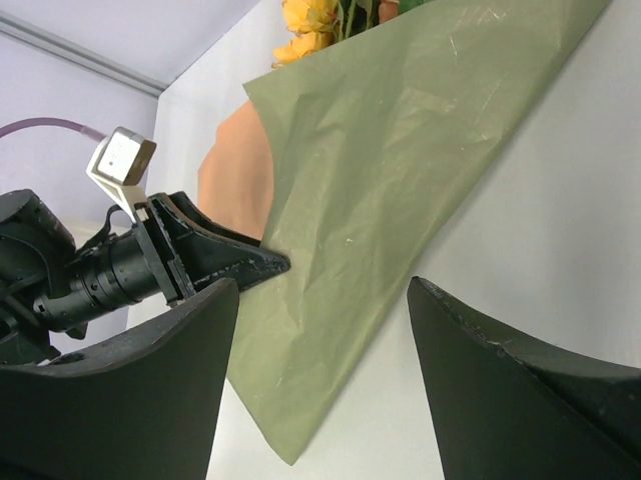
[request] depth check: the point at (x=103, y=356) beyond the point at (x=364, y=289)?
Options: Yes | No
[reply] No
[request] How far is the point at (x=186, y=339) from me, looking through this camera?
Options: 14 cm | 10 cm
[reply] 10 cm
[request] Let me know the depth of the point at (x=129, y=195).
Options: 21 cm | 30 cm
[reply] 30 cm
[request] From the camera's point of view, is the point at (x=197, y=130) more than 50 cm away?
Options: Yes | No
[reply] Yes
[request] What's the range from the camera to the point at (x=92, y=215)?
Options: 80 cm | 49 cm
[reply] 80 cm
